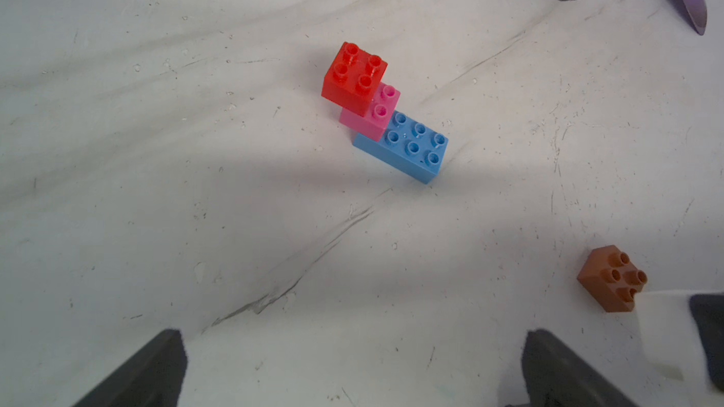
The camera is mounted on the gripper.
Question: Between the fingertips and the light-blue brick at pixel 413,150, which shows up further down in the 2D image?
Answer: The fingertips

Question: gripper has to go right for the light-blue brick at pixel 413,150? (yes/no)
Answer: Yes

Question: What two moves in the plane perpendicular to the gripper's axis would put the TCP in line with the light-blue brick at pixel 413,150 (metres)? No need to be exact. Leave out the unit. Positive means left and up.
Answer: [-0.04, -0.02]

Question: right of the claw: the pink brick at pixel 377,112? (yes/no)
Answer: Yes

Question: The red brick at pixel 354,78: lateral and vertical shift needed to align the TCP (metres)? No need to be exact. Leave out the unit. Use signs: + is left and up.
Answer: [+0.00, +0.03]

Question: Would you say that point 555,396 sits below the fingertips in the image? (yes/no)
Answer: Yes

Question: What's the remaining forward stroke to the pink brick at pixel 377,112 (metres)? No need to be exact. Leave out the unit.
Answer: 0.15

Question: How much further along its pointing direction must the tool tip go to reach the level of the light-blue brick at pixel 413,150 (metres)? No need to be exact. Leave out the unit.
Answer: 0.16

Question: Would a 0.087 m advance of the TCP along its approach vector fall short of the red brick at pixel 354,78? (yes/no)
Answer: Yes

